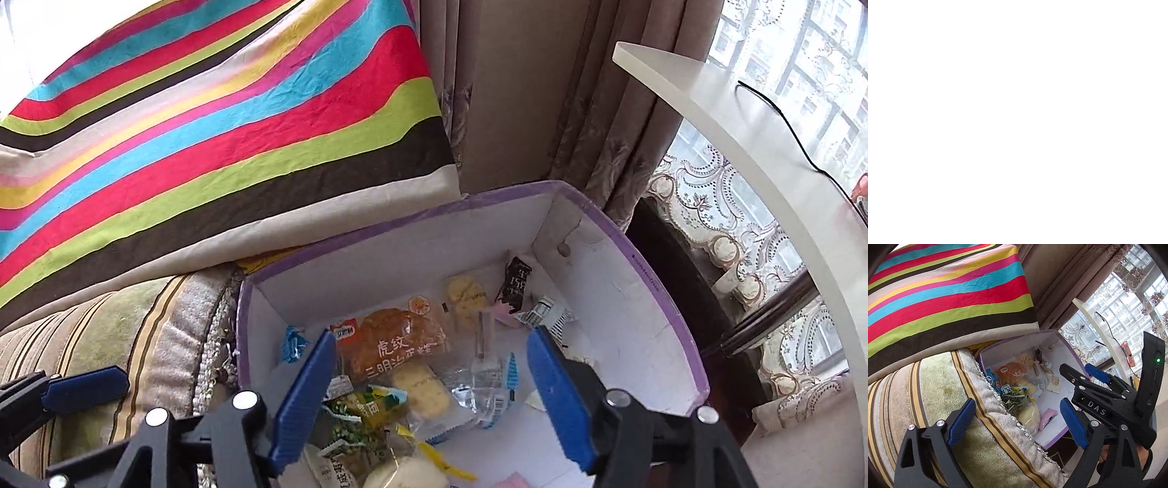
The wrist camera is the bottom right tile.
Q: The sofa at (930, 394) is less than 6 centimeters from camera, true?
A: No.
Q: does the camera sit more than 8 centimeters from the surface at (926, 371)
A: Yes.
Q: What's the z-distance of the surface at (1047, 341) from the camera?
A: The depth is 43.7 centimeters.
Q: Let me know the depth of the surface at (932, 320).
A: Depth: 16.7 centimeters.
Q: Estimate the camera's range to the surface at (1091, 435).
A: Roughly 5.8 centimeters.
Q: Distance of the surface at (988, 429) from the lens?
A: I'd say 9.7 centimeters.
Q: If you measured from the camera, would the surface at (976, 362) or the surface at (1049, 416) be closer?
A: It's the surface at (976, 362).
